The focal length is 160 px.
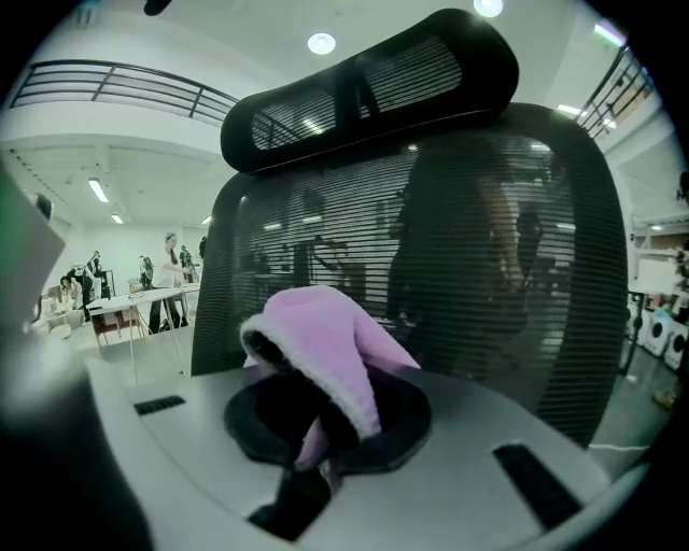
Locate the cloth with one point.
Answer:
(323,344)

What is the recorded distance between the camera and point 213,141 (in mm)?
1518
